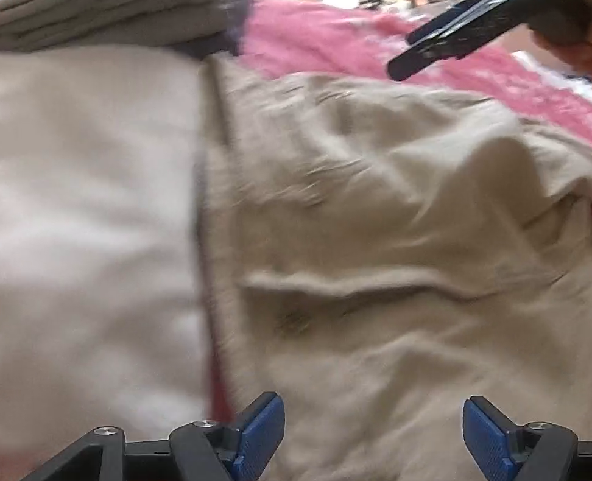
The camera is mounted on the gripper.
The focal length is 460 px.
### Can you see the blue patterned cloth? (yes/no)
No.

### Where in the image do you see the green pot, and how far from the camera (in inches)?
Not found.

### Find the khaki trousers. Give the pixel, then the depth in inches.
(x=433, y=262), 11 inches

